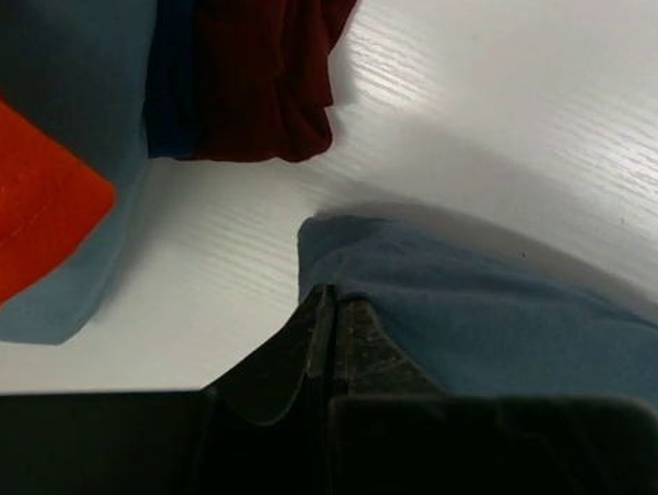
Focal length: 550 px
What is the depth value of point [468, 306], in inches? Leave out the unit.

7.4

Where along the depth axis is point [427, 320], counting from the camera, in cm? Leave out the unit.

18.5

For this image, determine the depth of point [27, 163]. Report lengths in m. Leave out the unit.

0.094

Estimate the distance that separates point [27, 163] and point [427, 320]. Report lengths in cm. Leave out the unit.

12.9

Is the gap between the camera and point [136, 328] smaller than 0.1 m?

no

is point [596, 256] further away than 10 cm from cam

yes

